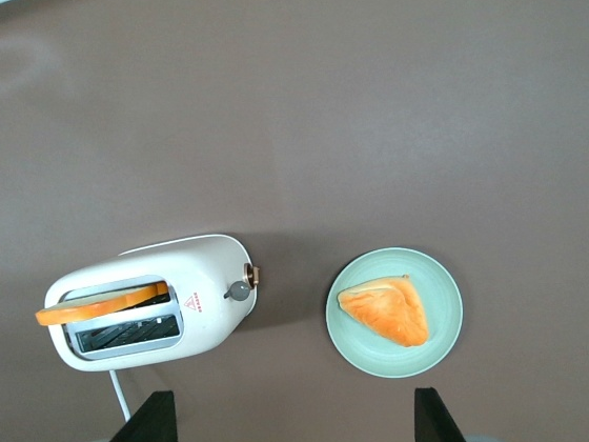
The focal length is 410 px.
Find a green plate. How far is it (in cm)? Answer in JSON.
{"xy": [367, 350], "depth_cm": 62.4}
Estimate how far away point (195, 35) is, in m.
0.573
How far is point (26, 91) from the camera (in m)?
0.600
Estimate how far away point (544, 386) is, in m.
0.623
